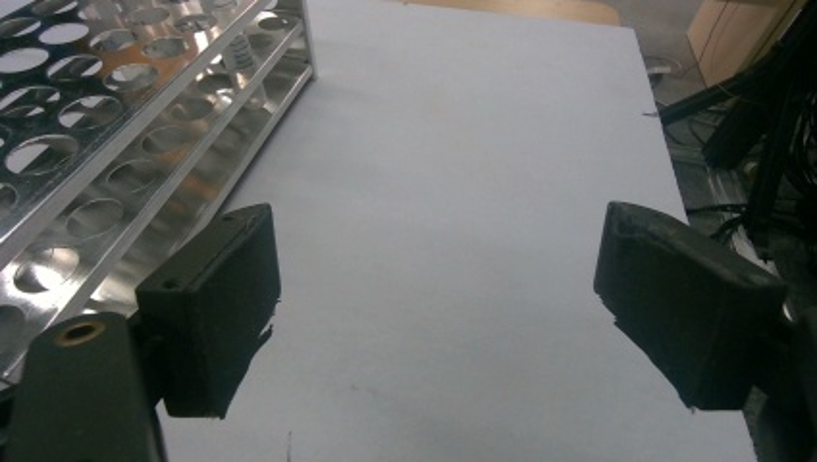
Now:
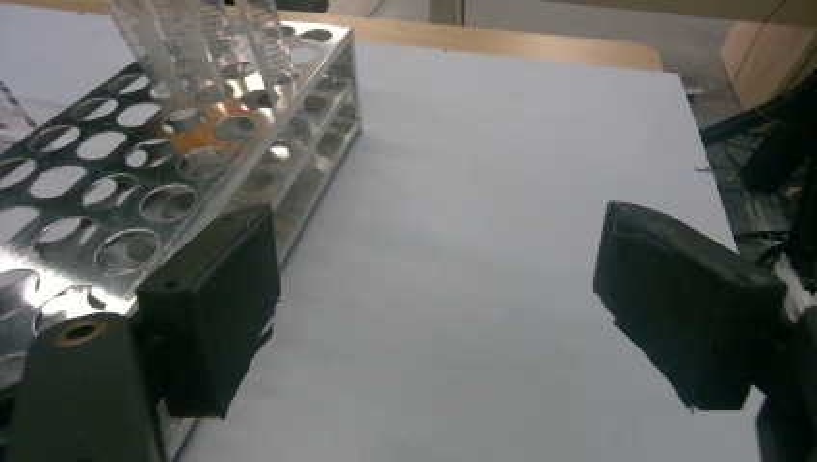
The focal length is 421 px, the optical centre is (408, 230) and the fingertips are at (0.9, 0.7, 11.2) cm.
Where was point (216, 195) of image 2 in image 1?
[143, 106]
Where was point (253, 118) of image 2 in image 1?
[188, 39]
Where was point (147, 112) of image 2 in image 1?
[73, 31]
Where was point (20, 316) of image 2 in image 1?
out of view
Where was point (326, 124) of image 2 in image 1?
[273, 60]
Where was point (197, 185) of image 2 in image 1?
[123, 97]
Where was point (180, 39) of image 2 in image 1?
out of view
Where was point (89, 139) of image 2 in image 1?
[8, 54]
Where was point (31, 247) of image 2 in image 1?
out of view
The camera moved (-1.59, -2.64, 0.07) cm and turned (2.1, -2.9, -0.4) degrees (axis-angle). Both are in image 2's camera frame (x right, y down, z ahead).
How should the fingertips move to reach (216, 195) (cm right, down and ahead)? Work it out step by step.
In image 1: (143, 106)
Lens distortion: small
Without the rotation = (143, 106) rotated by (-2.1, 2.9, 0.4) degrees = (175, 124)
Parallax in y = 124 - 195 = -71 px
Pixels from centre = 124 - 230 = -106 px
Depth = (focal length * move down - pixels from centre * move ahead) / parallax = (421 * (-2.64) - (-106) * 0.07) / (-71) = (-1111.44 - (-7.42)) / (-71) = -1104.02 / (-71) = 15.5 cm
Right of the camera = (x - centre x) * depth / focal length = (216 - 408) * 15.5 / 421 = -7.1 cm
Down from the camera = (y - centre y) * depth / focal length = (195 - 230) * 15.5 / 421 = -1.3 cm
Offset = (right, down, depth) - fingertips = (-7.1, -1.3, 15.5) - (0.9, 0.7, 11.2) = (-8.0, -2.0, 4.3) cm
Between the fingers? no
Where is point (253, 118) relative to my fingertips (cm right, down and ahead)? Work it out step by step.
In image 1: (188, 39)
Lens distortion: small
Without the rotation = (188, 39) rotated by (-2.1, 2.9, 0.4) degrees = (219, 60)
Parallax in y = 60 - 118 = -58 px
Pixels from centre = 60 - 230 = -170 px
Depth = (focal length * move down - pixels from centre * move ahead) / parallax = (421 * (-2.64) - (-170) * 0.07) / (-58) = (-1111.44 - (-11.9)) / (-58) = -1099.54 / (-58) = 19.0 cm
Right of the camera = (x - centre x) * depth / focal length = (253 - 408) * 19.0 / 421 = -7.0 cm
Down from the camera = (y - centre y) * depth / focal length = (118 - 230) * 19.0 / 421 = -5.1 cm
Offset = (right, down, depth) - fingertips = (-7.0, -5.1, 19.0) - (0.9, 0.7, 11.2) = (-7.9, -5.8, 7.8) cm
Between the fingers? no
